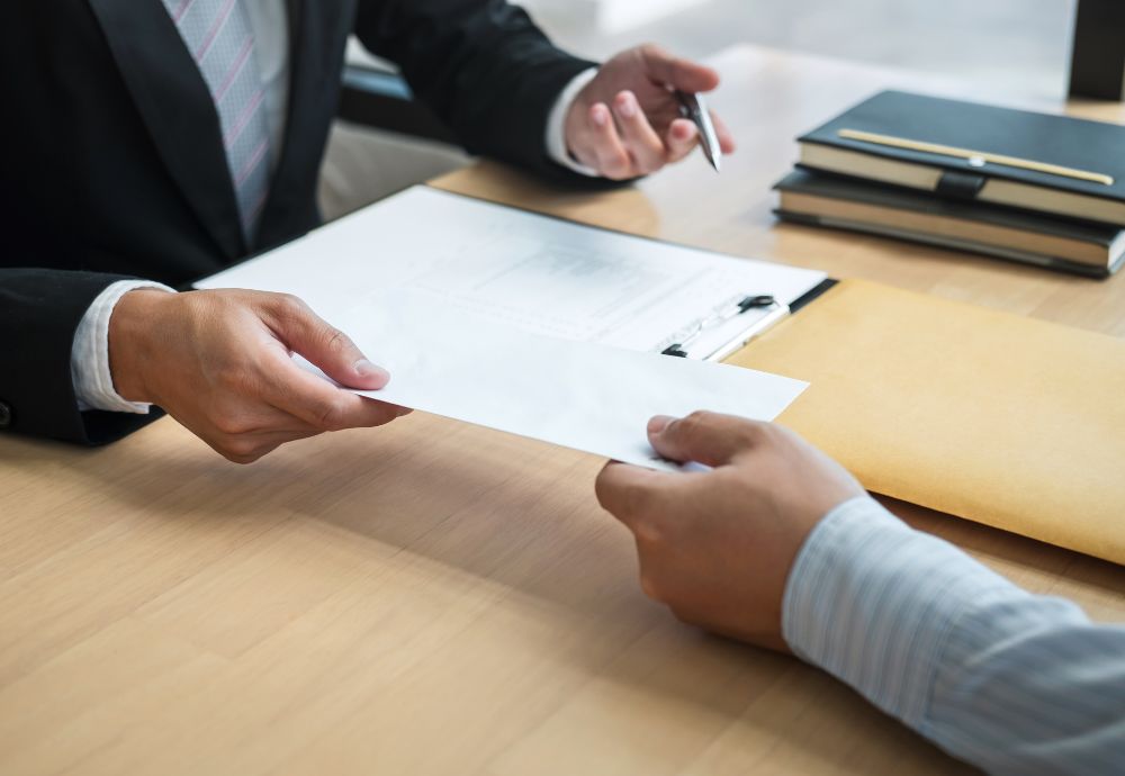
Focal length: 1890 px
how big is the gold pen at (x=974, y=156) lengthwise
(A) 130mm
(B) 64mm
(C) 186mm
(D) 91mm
A

